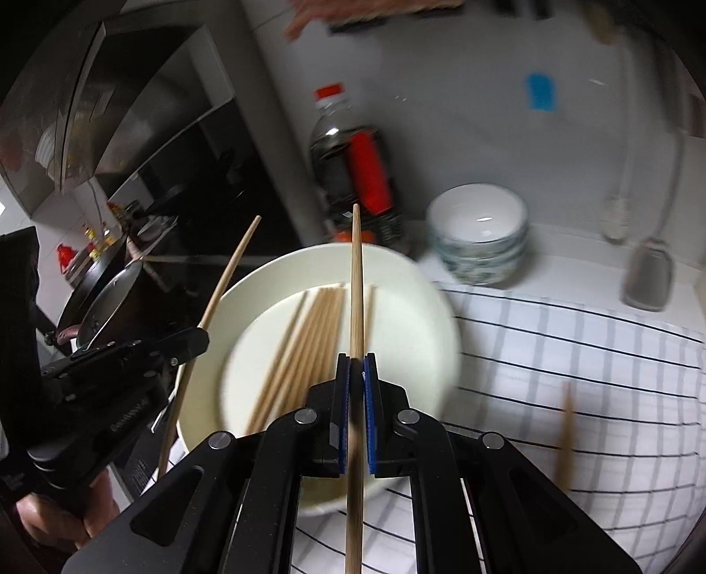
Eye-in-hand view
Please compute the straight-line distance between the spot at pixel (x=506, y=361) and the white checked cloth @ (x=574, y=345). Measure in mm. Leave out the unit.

86

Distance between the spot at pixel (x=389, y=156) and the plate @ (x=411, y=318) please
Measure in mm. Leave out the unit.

197

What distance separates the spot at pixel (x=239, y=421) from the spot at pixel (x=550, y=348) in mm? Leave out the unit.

344

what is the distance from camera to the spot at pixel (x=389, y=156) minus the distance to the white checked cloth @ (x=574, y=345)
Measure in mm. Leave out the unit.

77

